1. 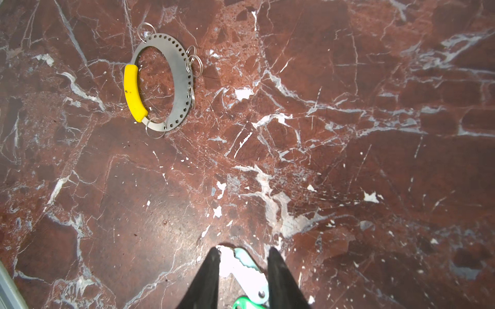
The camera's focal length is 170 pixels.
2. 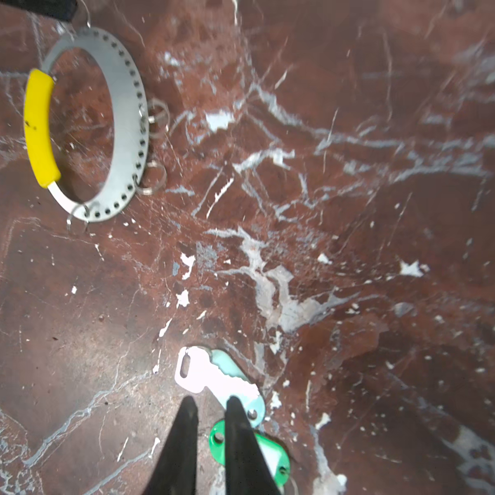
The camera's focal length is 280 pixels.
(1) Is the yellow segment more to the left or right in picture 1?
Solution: left
